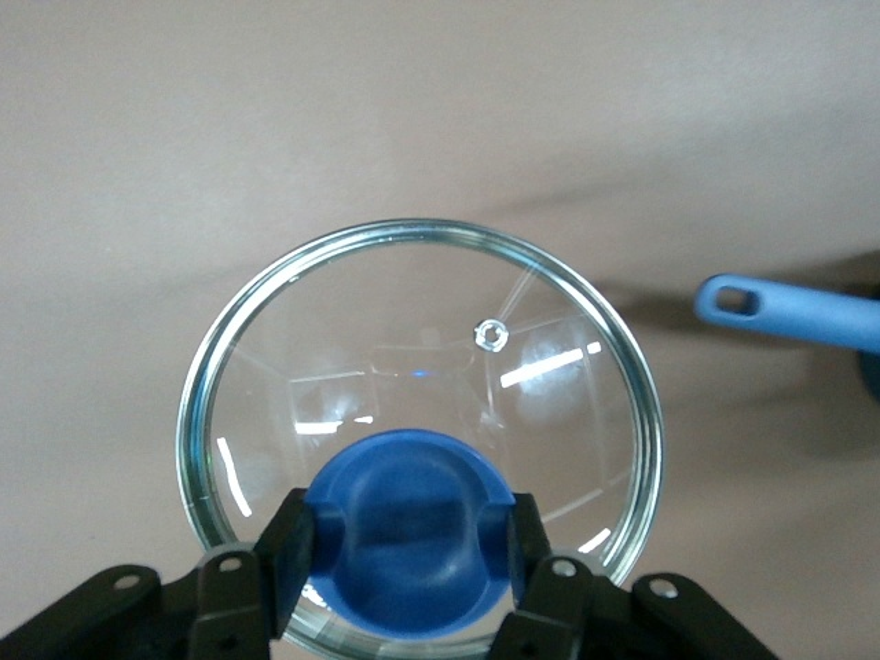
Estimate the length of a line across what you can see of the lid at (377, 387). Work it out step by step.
Actual span ~ 16.5 cm
Opposite edges: (190, 371), (659, 412)
Span in pixels = sqrt((659 - 190)**2 + (412 - 371)**2) = 471 px
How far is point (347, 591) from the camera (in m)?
0.14
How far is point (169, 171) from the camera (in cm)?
37.9
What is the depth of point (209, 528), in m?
0.19
